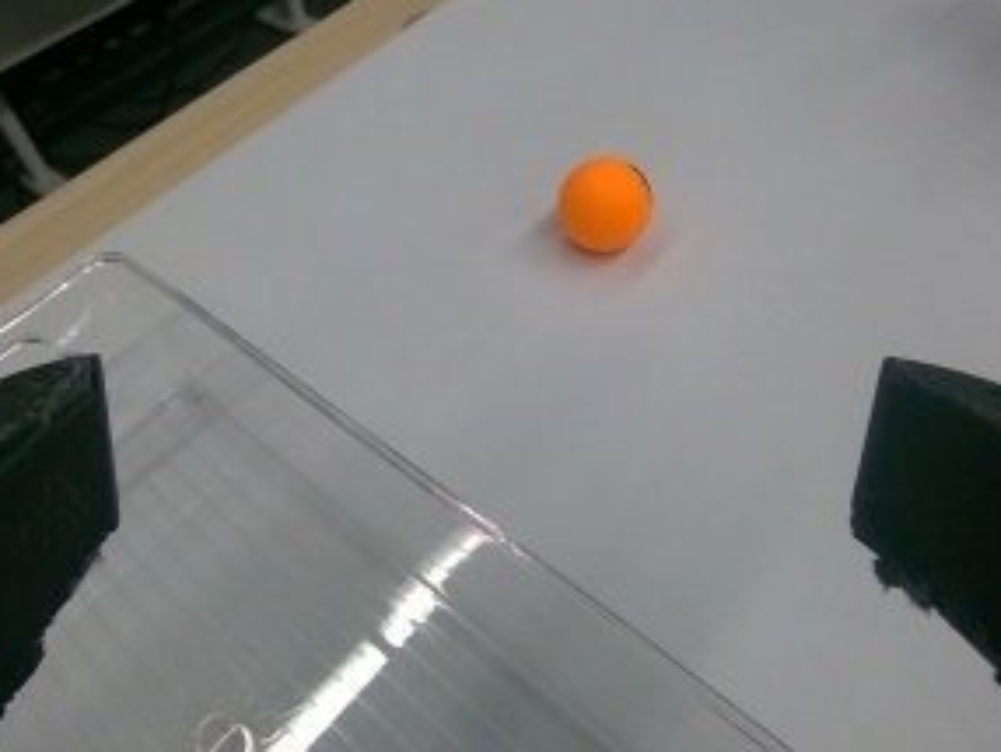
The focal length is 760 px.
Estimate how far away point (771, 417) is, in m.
0.278
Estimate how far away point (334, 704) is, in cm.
23.3
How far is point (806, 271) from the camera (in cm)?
32.2
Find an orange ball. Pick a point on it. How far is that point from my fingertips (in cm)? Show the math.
Where the fingertips would meet: at (481, 383), depth: about 11.4 cm
Orange ball: at (603, 208), depth: about 31.7 cm
Ahead = object depth - fingertip depth = 31.7 - 11.4 = 20.3 cm
Right of the fingertips: about 6.8 cm
Down from the fingertips: about -6.0 cm
Distance = sqrt(ahead^2 + right^2 + down^2) = sqrt(20.3^2 + 6.8^2 + (-6.0)^2) = 22.2 cm
